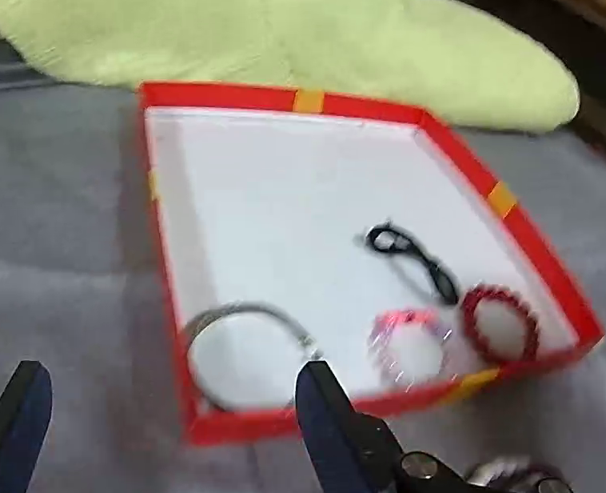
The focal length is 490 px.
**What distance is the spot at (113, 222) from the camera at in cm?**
27.4

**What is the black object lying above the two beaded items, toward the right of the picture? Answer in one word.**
Cable

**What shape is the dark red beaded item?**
A round ring

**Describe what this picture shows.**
A shallow white box with a red and yellow rim sits on a grey cloth surface, holding bracelets and a black cable, with gripper fingers in the foreground.

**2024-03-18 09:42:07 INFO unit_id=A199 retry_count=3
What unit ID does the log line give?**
The unit ID in the log line is A199.

